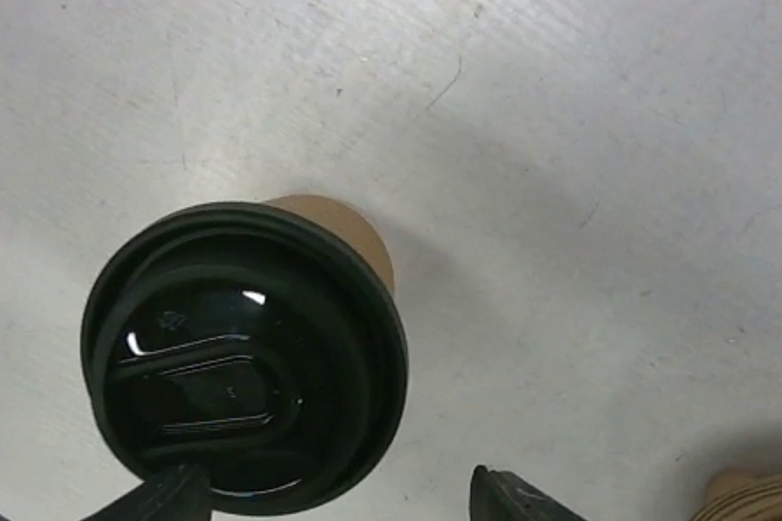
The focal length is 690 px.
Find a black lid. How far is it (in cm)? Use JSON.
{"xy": [246, 347], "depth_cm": 16.4}
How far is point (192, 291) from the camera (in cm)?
16.3
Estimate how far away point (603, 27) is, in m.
0.219
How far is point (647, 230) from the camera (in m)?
0.242
